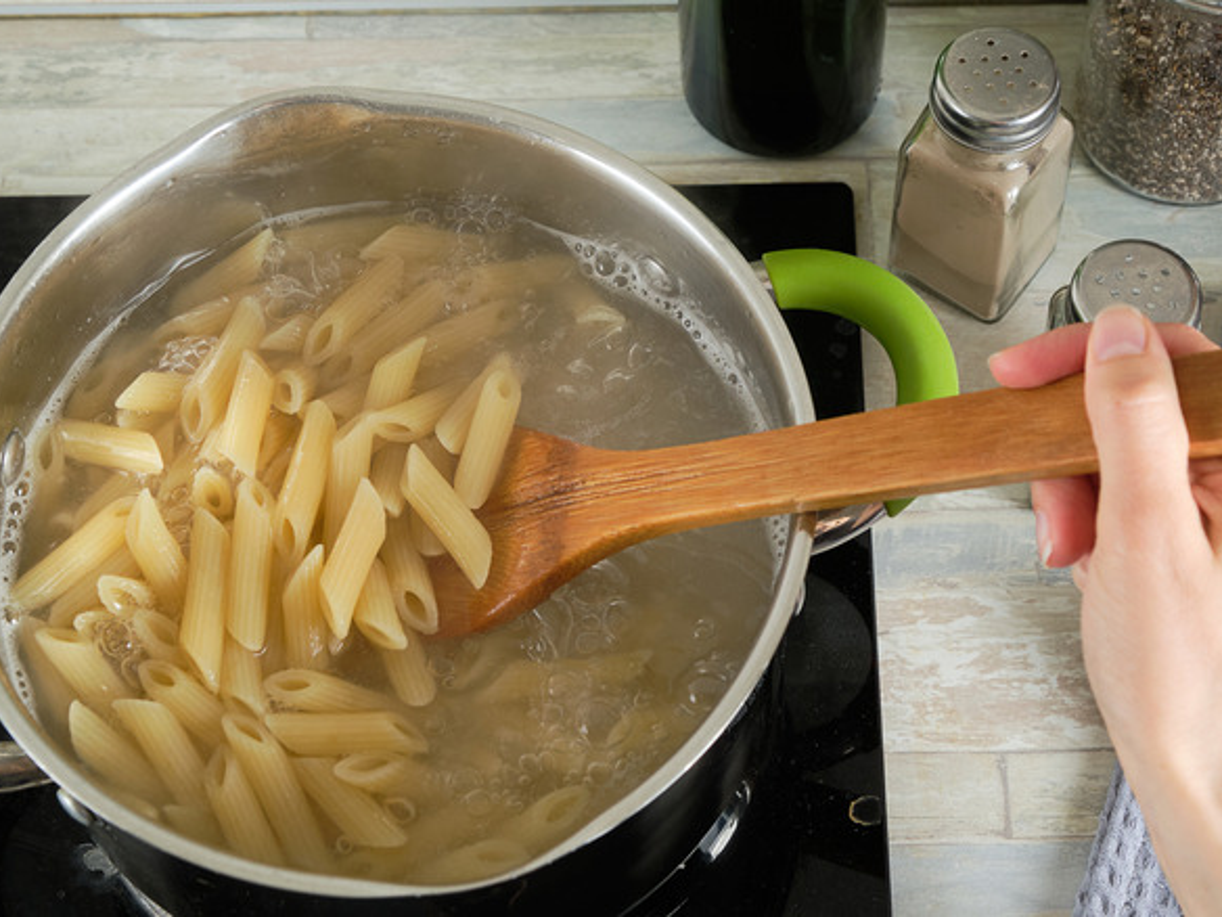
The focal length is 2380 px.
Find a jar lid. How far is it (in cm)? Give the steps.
Position in the image: (994, 88)
Opposite edges: (934, 82), (1057, 97)
Span in the image = sqrt((1057 - 934)^2 + (97 - 82)^2) = 124 px
Actual span ≈ 3.7 cm
Distance from the camera = focal length * actual span / span in the image = 2380 * 3.7 / 124 = 71.0 cm
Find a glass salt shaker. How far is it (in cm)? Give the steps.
Position in the image: (982, 174)
Opposite edges: (959, 306), (1009, 30)
Span in the image = sqrt((1009 - 959)^2 + (306 - 30)^2) = 280 px
Actual span ≈ 8.5 cm
Distance from the camera = focal length * actual span / span in the image = 2380 * 8.5 / 280 = 72.2 cm
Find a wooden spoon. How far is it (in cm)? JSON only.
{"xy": [879, 461], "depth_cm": 60.1}
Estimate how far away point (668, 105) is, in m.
0.812
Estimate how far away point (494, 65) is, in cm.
82.2
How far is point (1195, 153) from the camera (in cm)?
76.4
